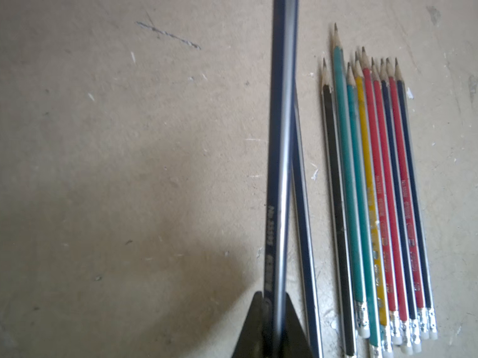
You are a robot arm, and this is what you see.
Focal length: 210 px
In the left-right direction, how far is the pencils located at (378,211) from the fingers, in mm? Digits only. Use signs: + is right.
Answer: +71
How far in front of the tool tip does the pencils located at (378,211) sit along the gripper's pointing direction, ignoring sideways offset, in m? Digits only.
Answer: 0.055
